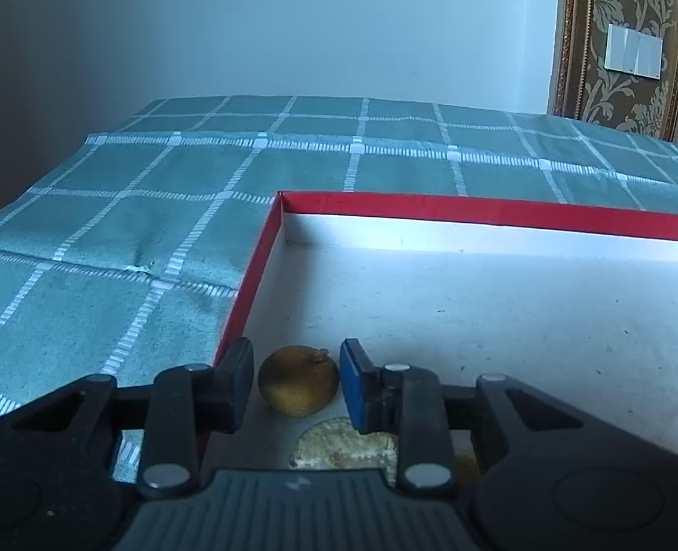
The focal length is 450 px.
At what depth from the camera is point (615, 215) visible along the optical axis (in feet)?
0.828

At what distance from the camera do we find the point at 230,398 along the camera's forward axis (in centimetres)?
10.0

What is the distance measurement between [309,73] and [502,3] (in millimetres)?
382

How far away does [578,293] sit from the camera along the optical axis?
0.774 feet

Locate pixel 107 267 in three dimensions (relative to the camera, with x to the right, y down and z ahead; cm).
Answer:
(-14.4, -0.3, 25.2)

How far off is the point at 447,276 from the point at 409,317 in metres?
0.041

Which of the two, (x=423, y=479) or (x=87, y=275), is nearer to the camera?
(x=423, y=479)

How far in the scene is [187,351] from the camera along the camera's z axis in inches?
8.03

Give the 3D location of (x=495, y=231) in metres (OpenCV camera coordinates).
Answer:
(0.095, -0.025, 0.259)

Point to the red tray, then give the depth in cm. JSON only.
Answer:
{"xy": [489, 210], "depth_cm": 25.6}

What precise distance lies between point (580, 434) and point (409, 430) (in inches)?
1.28

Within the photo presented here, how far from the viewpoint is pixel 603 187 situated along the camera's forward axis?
1.194 ft

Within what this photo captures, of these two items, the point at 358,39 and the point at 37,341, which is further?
the point at 358,39

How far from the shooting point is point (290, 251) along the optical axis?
26.0cm

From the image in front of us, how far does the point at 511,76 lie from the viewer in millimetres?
742

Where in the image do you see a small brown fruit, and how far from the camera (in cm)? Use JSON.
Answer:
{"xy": [298, 381], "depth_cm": 16.3}

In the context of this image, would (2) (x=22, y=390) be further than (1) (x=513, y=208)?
No

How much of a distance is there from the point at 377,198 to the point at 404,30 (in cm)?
55.8

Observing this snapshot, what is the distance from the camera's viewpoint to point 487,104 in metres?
0.768
